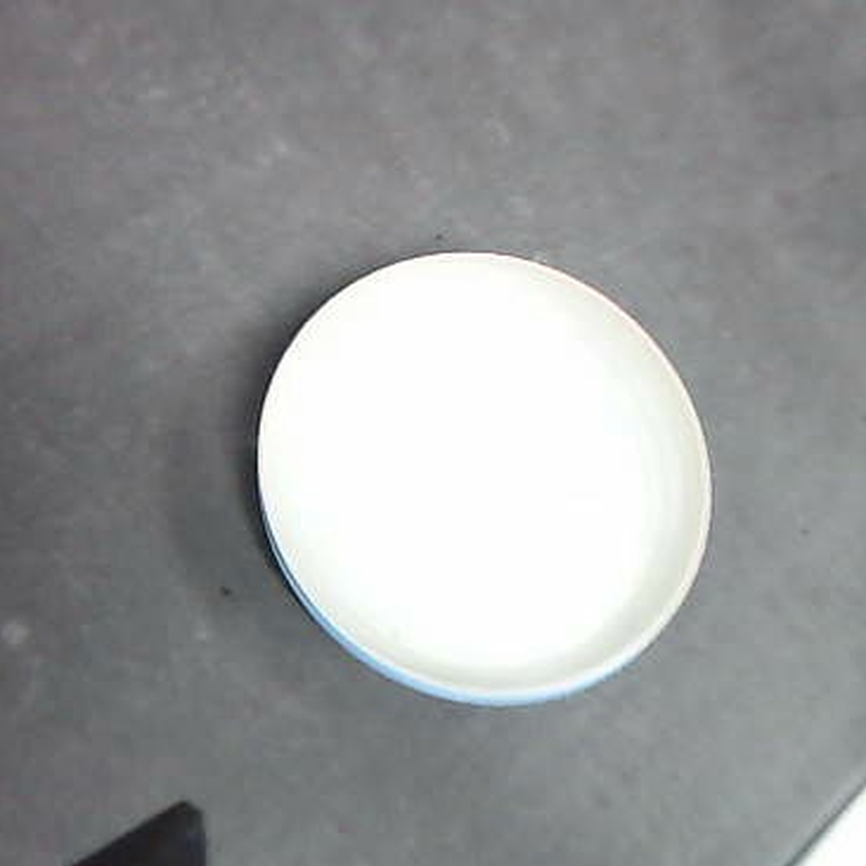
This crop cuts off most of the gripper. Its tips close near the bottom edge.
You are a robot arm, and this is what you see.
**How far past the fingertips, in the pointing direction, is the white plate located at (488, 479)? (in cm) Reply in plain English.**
Roughly 37.1cm ahead of the tips.

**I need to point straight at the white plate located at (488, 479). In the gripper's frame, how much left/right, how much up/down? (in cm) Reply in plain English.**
The gripper should go 2.7cm to the left and 6.3cm down.

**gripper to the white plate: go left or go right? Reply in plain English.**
Confirmed: left.

